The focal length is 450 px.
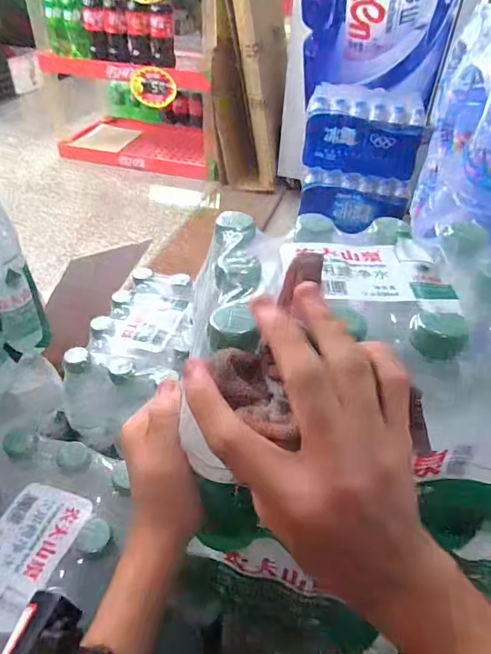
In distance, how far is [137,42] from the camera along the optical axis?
6.346ft

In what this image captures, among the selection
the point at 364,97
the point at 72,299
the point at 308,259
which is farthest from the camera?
the point at 364,97

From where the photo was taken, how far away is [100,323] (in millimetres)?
605

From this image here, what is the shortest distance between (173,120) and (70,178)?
33.21 inches

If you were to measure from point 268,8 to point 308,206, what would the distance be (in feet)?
3.118

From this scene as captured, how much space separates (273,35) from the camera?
2100 mm

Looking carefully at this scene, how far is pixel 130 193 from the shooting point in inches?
81.35

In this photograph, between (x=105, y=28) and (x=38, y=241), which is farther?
(x=105, y=28)

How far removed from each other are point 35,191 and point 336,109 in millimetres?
1309

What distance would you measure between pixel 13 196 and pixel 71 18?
0.817m

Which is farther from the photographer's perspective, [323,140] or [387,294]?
[323,140]

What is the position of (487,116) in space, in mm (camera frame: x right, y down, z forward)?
(302, -263, 563)

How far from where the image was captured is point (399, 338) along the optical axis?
0.864 feet

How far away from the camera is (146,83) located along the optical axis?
2.002m

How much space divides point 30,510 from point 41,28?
2.352 meters

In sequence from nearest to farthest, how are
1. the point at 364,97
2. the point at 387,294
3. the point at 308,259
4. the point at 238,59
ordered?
the point at 308,259, the point at 387,294, the point at 364,97, the point at 238,59

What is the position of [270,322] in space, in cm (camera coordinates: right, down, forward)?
(1.2, -0.2, 22.8)

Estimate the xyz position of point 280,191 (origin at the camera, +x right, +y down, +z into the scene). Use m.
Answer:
(0.159, -0.614, 2.053)

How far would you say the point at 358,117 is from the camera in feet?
5.099

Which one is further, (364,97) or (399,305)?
(364,97)

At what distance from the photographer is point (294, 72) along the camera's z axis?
1.849 m

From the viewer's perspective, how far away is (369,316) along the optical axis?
277mm

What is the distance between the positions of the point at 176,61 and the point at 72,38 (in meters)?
0.466
